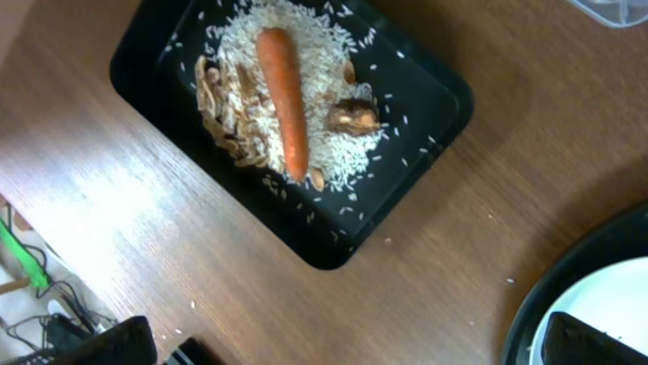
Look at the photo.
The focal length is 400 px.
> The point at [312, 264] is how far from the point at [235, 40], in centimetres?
20.6
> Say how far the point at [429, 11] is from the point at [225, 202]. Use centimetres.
24.9
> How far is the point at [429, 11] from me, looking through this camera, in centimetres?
31.4
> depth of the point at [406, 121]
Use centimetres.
32.9
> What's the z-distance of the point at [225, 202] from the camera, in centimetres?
39.6
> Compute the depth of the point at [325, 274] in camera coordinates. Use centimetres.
37.4
